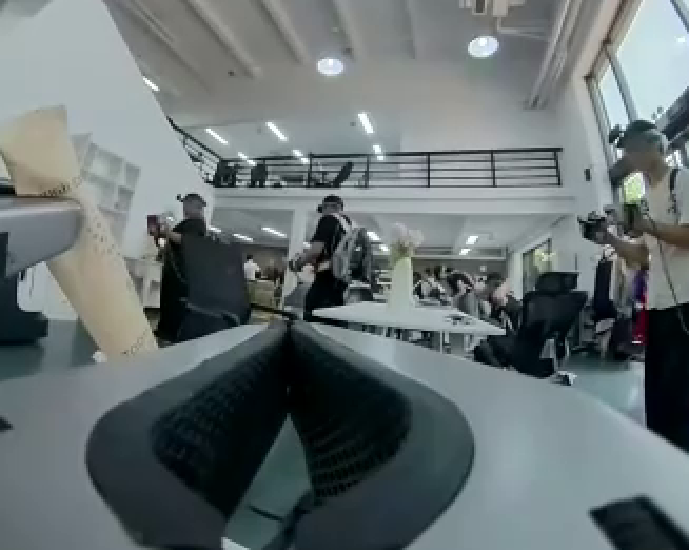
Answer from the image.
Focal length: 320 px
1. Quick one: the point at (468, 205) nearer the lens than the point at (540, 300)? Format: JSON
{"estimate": false}
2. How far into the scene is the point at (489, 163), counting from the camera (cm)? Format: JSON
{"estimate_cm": 524}
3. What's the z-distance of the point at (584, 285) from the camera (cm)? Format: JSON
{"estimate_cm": 462}
